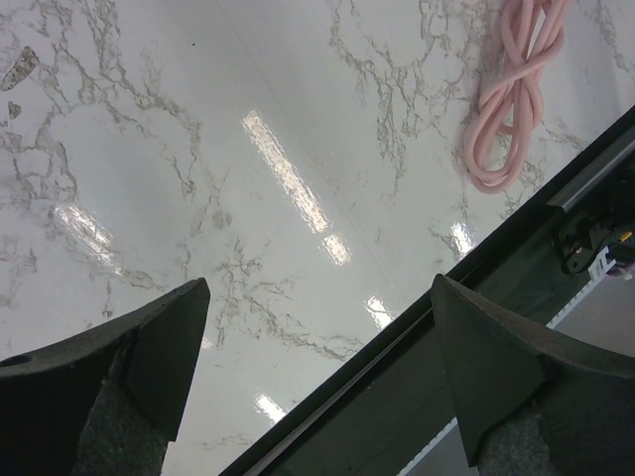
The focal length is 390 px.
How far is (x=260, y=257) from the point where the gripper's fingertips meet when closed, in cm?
14.3

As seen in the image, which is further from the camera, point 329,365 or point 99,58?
point 329,365

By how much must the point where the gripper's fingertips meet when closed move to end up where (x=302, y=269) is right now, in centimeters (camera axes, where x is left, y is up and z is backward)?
(1.5, -0.4, -15.1)

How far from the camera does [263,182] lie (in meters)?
0.27

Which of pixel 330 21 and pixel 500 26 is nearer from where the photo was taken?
pixel 330 21

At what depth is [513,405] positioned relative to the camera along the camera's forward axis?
8.6 cm

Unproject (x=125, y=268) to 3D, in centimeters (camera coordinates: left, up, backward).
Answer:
(12.7, -1.9, -24.9)

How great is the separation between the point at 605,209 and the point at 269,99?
38.4cm

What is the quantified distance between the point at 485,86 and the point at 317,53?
0.480 ft

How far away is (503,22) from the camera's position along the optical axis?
0.31 metres

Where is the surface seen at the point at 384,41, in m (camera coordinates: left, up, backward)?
(-0.045, 0.145, -0.284)

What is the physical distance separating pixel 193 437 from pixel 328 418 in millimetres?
116

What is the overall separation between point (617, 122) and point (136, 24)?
0.47 meters

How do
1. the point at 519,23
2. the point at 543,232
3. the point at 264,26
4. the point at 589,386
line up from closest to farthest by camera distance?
the point at 589,386 → the point at 264,26 → the point at 519,23 → the point at 543,232

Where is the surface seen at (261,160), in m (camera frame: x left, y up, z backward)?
(0.043, 0.054, -0.268)

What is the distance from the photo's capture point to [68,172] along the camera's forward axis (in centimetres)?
22.4

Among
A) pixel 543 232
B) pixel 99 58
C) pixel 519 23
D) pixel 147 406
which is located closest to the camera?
pixel 147 406

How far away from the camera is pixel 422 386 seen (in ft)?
1.24

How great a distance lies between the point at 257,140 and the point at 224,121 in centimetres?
2.4

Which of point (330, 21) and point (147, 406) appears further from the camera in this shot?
point (330, 21)

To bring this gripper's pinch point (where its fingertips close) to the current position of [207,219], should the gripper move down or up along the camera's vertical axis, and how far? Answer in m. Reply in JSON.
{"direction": "up", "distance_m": 0.032}

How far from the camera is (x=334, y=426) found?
0.35 meters

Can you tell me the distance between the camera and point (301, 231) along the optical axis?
293mm

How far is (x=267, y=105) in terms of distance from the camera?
261mm

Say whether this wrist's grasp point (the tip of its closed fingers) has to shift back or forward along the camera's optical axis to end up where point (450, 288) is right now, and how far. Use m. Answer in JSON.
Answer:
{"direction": "back", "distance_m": 0.021}

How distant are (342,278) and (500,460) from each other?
22.8 cm

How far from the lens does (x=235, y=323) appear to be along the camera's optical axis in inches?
11.37
